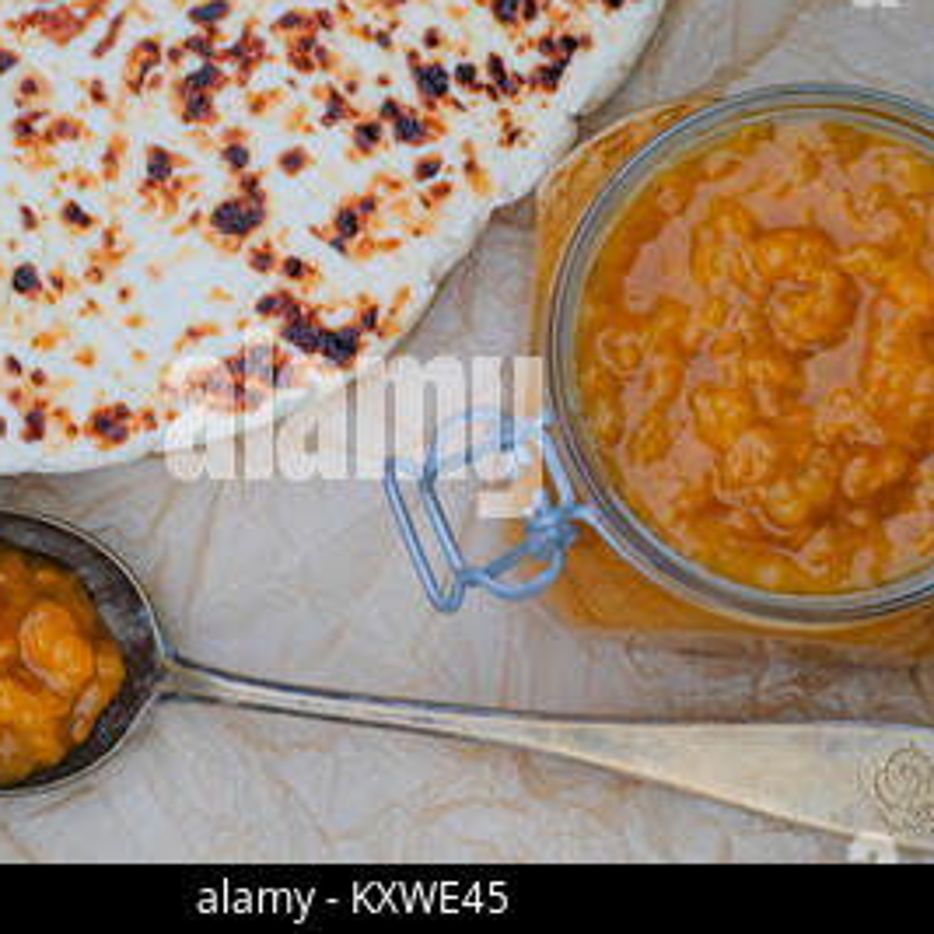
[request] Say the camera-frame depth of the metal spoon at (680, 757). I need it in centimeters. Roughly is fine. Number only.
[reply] 34
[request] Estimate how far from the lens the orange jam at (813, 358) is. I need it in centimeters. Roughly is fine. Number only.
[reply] 29
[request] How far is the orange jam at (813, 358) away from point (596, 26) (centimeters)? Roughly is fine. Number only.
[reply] 8
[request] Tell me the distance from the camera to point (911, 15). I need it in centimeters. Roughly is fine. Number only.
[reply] 36
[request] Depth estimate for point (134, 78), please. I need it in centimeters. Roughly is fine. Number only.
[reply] 35
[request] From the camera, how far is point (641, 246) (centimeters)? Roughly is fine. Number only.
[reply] 30
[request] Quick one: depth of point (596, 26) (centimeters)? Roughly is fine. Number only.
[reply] 35
